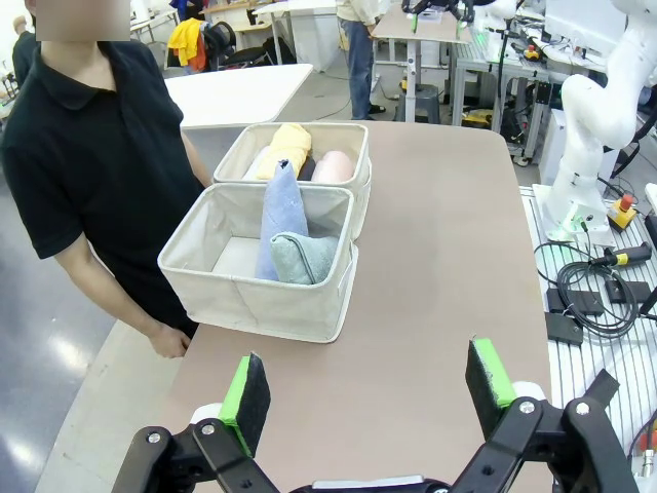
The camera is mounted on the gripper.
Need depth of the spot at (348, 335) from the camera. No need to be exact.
58cm or so.
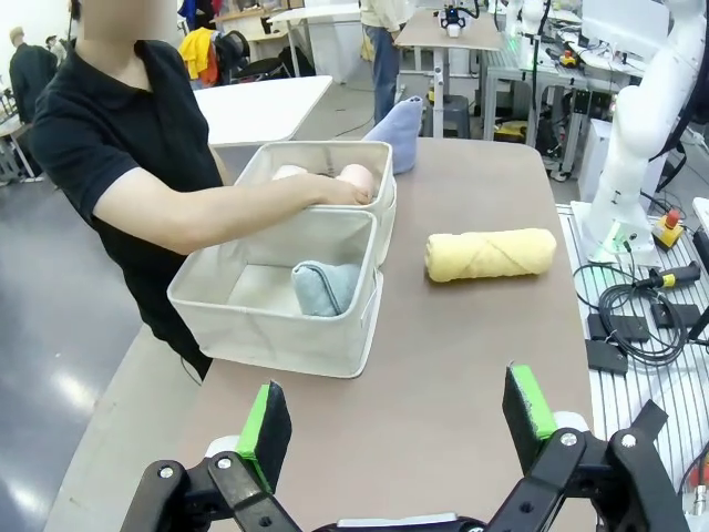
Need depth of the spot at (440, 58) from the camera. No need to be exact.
184cm or so.
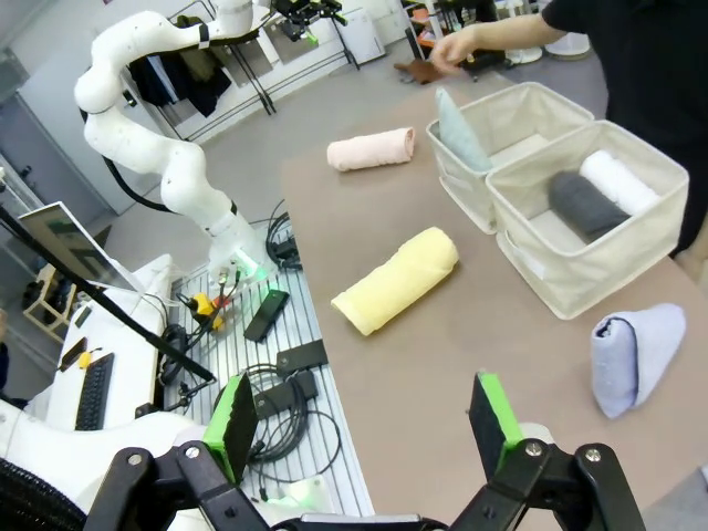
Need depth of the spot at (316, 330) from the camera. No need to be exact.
92cm or so.
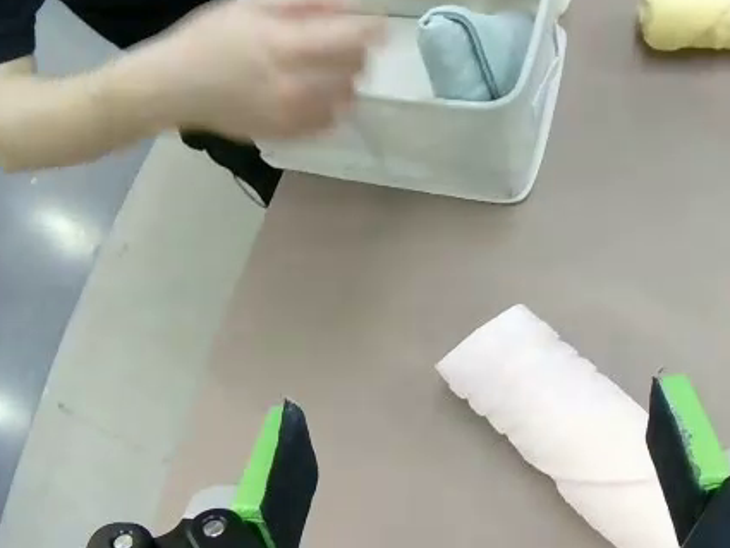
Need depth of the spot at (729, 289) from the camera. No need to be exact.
46cm or so.
